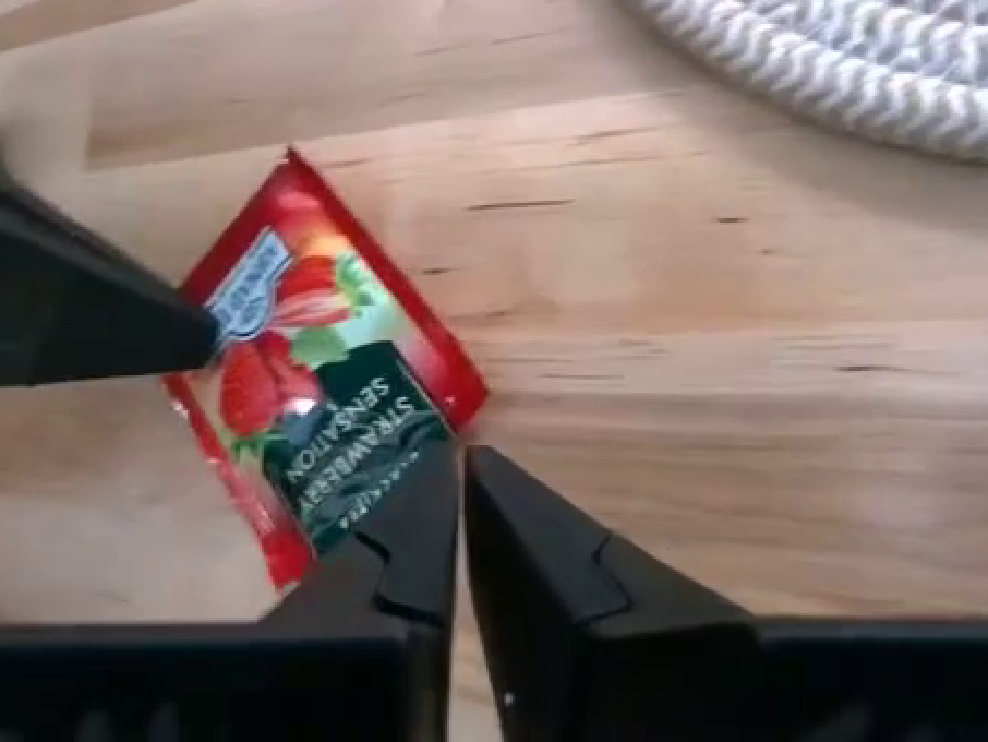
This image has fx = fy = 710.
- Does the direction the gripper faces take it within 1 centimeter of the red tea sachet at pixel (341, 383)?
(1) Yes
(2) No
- (2)
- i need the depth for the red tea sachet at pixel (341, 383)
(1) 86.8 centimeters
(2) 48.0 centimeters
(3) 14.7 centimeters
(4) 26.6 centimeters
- (3)
